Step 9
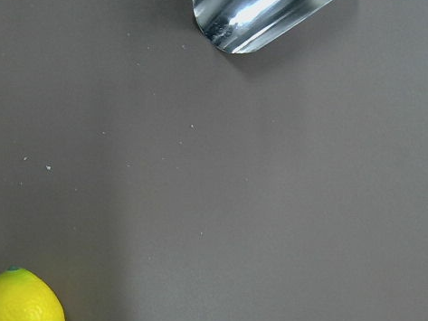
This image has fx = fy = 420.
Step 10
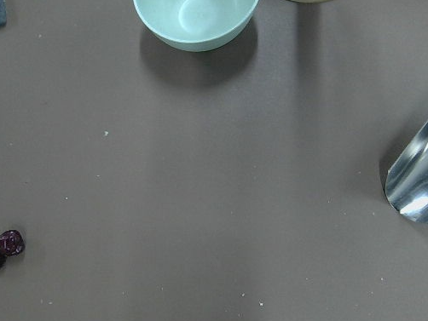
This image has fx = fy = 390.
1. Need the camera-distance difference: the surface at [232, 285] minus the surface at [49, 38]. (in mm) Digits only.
-85
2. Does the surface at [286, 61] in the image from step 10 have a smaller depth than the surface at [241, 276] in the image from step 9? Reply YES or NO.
NO
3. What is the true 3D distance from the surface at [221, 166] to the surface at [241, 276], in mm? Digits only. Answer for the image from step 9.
93
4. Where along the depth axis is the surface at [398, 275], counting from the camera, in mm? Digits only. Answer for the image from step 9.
357
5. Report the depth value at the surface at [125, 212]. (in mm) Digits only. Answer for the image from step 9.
338
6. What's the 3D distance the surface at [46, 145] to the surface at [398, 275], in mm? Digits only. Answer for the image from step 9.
312
